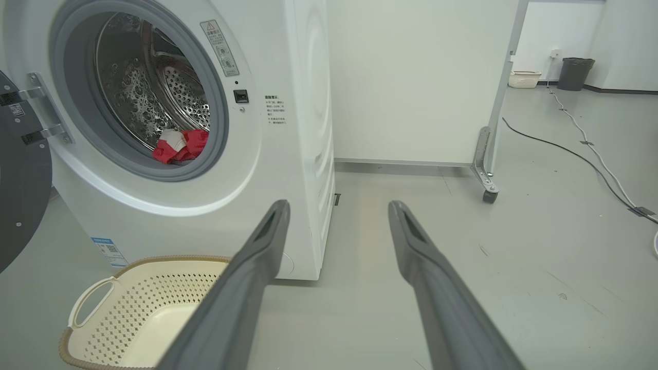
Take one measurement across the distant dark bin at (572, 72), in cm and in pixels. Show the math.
True size ≈ 24.5 cm
Edges: (560, 70), (586, 76)
Size in the image = √((586 − 560)² + (76 − 70)²) = 27 px
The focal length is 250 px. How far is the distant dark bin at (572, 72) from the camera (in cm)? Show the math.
Depth = focal length × true size ÷ size in the image = 250 × 24.5 ÷ 27 = 226.9 cm
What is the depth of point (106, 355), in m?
0.448
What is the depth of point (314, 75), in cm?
52.3
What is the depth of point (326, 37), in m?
0.641
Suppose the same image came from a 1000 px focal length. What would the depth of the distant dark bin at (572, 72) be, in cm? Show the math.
Depth = focal length × true size ÷ size in the image = 1000 × 24.5 ÷ 27 = 907.4 cm
